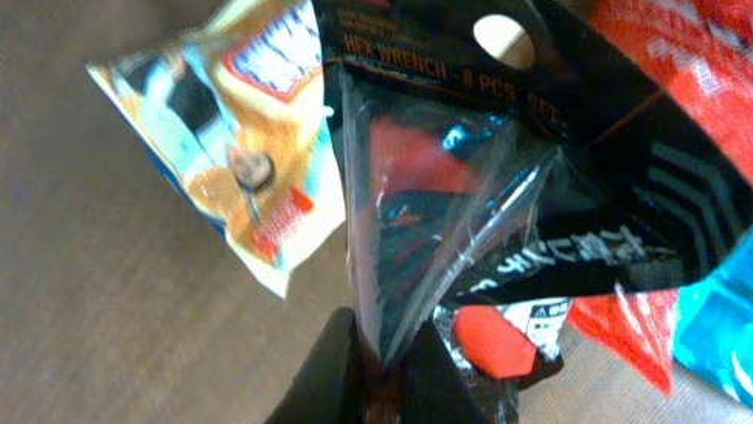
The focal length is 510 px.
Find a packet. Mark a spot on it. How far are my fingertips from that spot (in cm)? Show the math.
Where the fingertips would meet: at (376, 335), depth ~ 9.5 cm
Packet: at (218, 95), depth ~ 20.5 cm
Ahead = object depth - fingertip depth = 20.5 - 9.5 = 11.0 cm
Right of the fingertips ~ -6.5 cm
Down from the fingertips ~ -5.7 cm
Total distance = sqrt(ahead**2 + right**2 + down**2) = sqrt(11.0**2 + (-6.5)**2 + (-5.7)**2) = 14.0 cm
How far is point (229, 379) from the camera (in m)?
0.241
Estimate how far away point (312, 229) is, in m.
0.217
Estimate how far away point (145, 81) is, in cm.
20.8
